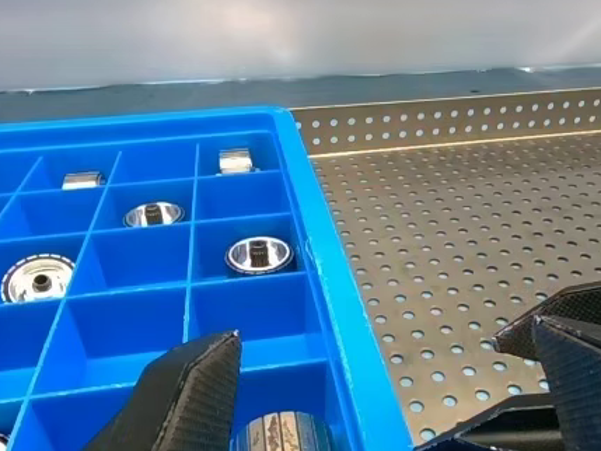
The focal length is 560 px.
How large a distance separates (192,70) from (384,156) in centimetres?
26.8

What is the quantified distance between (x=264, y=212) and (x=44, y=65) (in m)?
0.40

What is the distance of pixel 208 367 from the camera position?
0.09 meters

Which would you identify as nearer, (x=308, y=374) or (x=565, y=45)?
(x=308, y=374)

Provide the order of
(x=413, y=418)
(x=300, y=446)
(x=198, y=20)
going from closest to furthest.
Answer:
(x=300, y=446) → (x=413, y=418) → (x=198, y=20)

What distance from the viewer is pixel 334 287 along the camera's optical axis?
19.8 centimetres

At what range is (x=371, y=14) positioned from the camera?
0.60 m

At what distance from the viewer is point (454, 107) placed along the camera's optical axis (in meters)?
0.46

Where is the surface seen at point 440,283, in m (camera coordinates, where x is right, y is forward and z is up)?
(0.081, 0.308, -0.034)

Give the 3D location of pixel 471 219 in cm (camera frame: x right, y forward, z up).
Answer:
(11.9, 37.1, 0.4)

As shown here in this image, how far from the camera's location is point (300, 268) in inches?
10.08

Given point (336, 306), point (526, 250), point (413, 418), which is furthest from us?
point (526, 250)

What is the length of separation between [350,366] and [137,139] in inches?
9.90

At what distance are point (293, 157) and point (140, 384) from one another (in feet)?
0.75

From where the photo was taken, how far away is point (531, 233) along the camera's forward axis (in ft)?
1.16

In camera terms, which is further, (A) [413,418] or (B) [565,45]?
(B) [565,45]

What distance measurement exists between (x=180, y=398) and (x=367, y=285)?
239 millimetres

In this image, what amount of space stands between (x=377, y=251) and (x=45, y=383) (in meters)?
0.20

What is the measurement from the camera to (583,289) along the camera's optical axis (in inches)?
6.15

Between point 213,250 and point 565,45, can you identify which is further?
point 565,45

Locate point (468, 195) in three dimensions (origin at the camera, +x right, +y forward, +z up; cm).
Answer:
(12.5, 39.9, 2.2)

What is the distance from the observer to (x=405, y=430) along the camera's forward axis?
0.14 m

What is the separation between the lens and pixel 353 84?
0.60 metres
